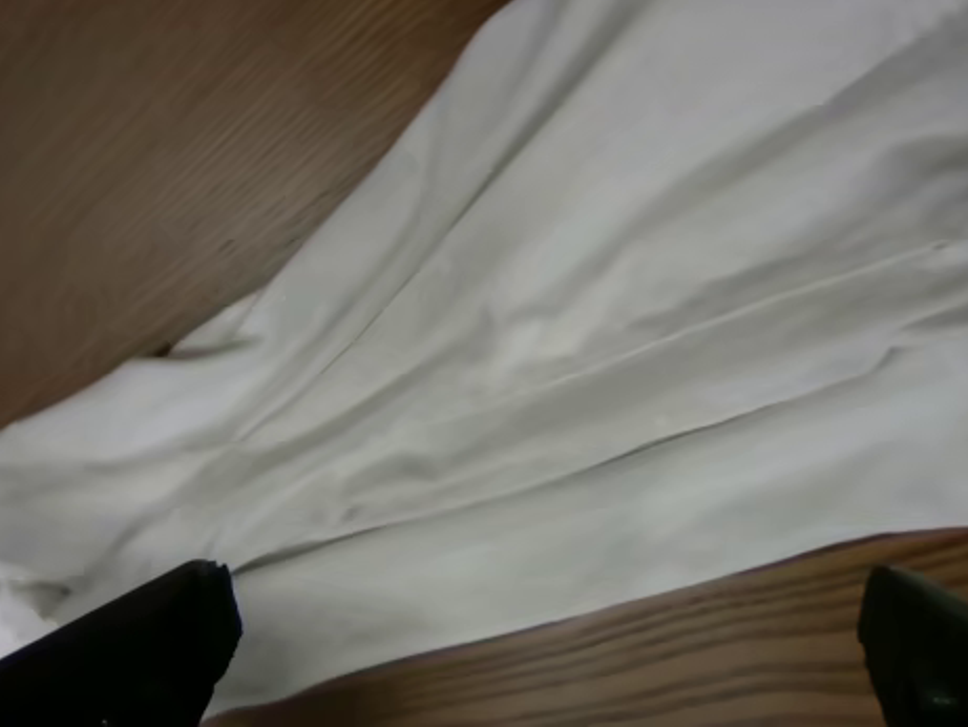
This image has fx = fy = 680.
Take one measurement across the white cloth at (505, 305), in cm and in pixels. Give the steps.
Actual span: about 20.1 cm
Edge pixels: (450, 76), (579, 611)
Span in the image = sqrt((579 - 450)^2 + (611 - 76)^2) = 550 px
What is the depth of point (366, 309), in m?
0.241
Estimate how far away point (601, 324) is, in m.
0.216
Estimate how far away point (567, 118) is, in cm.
19.5
